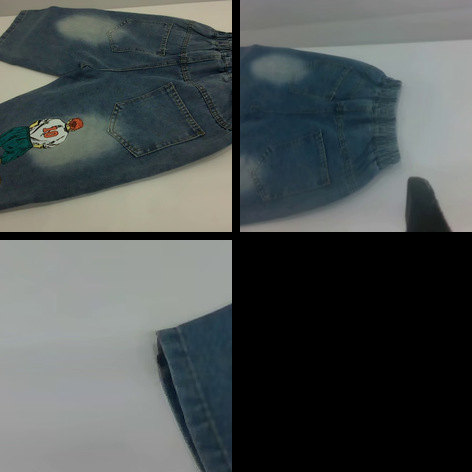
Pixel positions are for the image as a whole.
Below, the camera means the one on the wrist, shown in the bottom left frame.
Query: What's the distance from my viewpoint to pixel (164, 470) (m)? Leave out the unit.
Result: 0.450
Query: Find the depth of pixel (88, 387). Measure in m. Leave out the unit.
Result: 0.481
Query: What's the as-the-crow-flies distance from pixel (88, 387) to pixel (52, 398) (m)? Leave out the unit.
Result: 0.027
